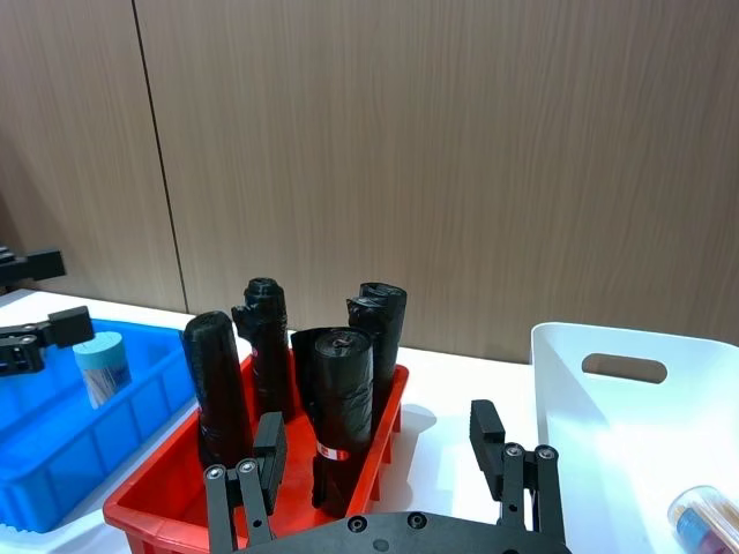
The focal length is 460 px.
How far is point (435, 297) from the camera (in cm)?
61.7
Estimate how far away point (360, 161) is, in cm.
58.2
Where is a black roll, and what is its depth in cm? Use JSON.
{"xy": [224, 432], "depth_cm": 38.7}
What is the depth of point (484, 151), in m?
0.532
